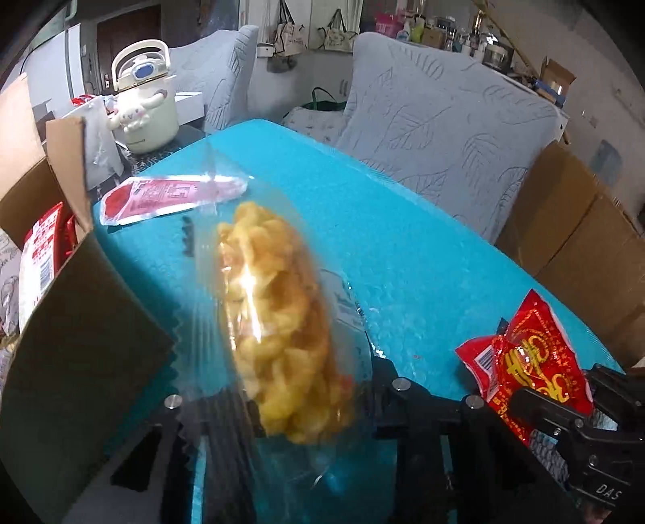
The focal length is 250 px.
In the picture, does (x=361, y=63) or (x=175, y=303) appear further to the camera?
(x=361, y=63)

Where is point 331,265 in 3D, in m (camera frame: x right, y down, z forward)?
(0.006, -0.004, 0.153)

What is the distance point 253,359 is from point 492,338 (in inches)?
5.03

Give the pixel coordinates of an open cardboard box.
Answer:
[77,323]

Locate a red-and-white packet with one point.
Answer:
[40,250]

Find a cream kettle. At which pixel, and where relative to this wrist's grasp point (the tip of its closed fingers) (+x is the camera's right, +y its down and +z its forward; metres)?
[145,109], offset (-0.232, -0.251, 0.080)

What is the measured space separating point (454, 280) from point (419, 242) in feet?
0.129

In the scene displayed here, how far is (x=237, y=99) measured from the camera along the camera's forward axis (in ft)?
1.162

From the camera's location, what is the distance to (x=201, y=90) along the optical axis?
1.192ft

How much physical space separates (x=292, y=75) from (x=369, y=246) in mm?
2056

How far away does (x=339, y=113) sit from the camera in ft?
4.562

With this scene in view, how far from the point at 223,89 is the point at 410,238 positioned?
42.3cm

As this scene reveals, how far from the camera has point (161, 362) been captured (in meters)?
0.107

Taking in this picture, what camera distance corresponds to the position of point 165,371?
10.7 cm

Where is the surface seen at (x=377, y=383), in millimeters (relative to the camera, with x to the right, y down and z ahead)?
(20, 39, 79)

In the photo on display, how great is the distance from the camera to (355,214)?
0.616ft

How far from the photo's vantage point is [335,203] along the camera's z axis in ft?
0.632

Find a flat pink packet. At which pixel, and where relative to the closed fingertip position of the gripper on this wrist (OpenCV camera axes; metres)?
[169, 198], offset (-0.132, -0.100, 0.050)

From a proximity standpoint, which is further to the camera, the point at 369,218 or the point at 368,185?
the point at 368,185

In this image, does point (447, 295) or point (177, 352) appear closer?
point (177, 352)

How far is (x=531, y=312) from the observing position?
11.5cm
